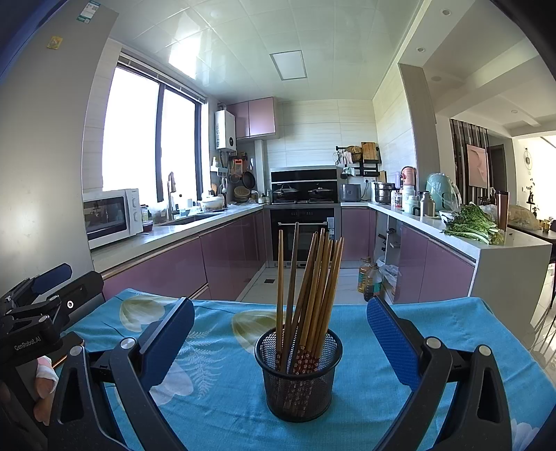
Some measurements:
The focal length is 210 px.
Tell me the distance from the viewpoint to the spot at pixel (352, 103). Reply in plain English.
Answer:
It's roughly 8.0 ft from the lens.
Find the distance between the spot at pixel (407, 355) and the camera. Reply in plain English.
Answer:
Approximately 0.2 ft.
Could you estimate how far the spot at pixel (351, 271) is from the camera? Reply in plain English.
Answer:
7.7 ft.
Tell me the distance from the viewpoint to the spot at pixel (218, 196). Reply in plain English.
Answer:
Close to 7.7 ft.
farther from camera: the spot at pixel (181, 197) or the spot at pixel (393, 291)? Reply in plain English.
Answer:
The spot at pixel (181, 197), by depth.
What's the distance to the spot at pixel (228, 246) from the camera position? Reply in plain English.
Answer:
Depth: 5.3 ft.
